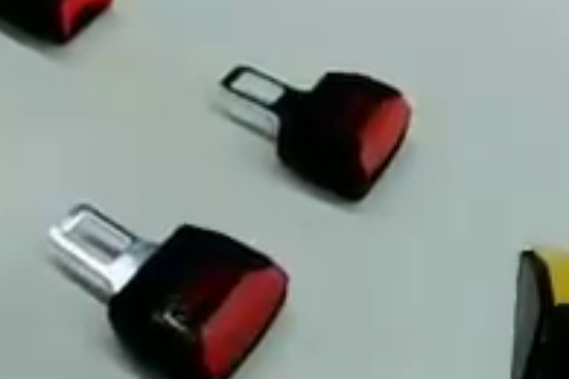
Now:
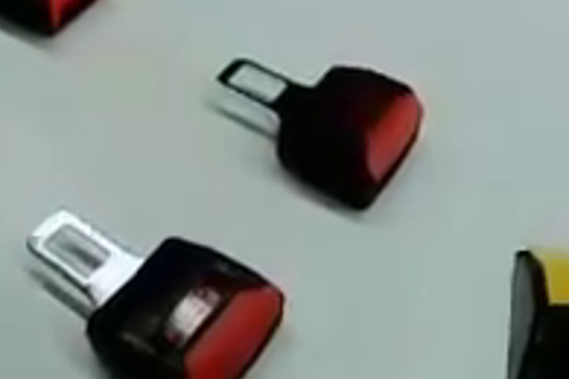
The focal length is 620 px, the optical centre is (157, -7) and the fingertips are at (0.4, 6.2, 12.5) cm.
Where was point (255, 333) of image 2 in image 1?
[262, 311]
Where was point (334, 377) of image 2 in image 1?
[333, 353]
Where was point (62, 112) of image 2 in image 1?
[75, 114]
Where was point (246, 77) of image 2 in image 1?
[247, 82]
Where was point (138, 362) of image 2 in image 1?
[158, 337]
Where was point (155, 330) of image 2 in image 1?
[174, 306]
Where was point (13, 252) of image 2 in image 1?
[35, 244]
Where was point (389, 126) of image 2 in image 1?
[379, 127]
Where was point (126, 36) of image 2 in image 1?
[133, 45]
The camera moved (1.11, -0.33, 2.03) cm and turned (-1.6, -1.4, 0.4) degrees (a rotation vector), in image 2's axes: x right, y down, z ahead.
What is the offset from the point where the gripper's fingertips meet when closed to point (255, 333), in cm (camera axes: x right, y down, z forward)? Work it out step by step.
Match in image 1: (262, 311)
Lens distortion: too large to triangulate
Depth by eye ≈ 16.9 cm
Right of the camera ≈ 3.0 cm
Down from the camera ≈ 10.5 cm
From the fingertips = (right, down, depth) - fingertips = (3.0, 10.5, 16.9) - (0.4, 6.2, 12.5) = (2.6, 4.3, 4.4) cm
Between the fingers? no
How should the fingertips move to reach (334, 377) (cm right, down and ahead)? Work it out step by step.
Match in image 1: (333, 353)
Lens distortion: too large to triangulate
Depth by eye ≈ 17.0 cm
Right of the camera ≈ 5.8 cm
Down from the camera ≈ 12.7 cm
From the fingertips = (right, down, depth) - fingertips = (5.8, 12.7, 17.0) - (0.4, 6.2, 12.5) = (5.4, 6.5, 4.5) cm
Between the fingers? no
